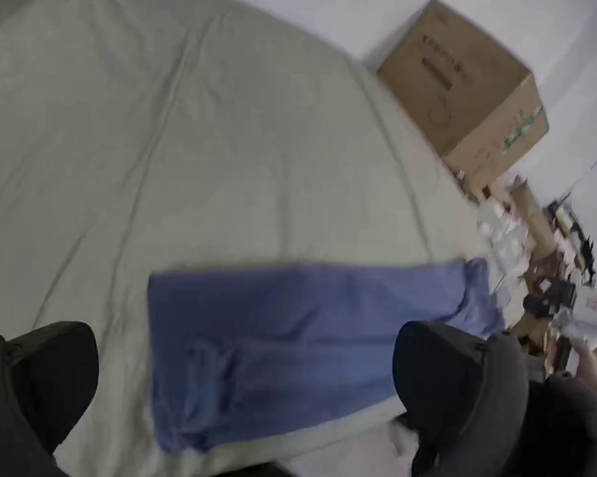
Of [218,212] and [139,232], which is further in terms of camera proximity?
[218,212]

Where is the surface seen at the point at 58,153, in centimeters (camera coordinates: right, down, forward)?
(-22.6, -7.5, 18.0)

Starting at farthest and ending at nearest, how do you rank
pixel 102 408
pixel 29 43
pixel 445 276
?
pixel 445 276 → pixel 29 43 → pixel 102 408

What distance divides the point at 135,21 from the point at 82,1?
0.161 meters

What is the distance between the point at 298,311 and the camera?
0.267m

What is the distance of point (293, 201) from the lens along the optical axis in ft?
1.103

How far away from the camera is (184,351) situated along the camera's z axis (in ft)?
0.625

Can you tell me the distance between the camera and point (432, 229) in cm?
54.9

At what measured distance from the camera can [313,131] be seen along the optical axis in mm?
454

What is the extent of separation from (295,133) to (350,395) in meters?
0.371

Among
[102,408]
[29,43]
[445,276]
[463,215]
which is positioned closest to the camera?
[102,408]

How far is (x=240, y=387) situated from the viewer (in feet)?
0.663

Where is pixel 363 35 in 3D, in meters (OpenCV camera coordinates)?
(0.336, -0.884, 0.981)

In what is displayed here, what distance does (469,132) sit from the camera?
825 mm

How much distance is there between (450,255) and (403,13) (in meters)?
1.100

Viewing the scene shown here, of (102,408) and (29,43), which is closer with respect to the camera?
(102,408)

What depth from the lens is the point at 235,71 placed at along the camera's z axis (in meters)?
0.417

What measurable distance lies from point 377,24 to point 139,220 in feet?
4.220

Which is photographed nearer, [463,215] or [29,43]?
[29,43]

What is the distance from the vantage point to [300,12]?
82.8cm

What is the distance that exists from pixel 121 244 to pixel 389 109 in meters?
0.932

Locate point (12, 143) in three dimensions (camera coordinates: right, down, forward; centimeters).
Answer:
(-27.2, -8.2, 14.9)

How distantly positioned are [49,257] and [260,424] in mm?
216
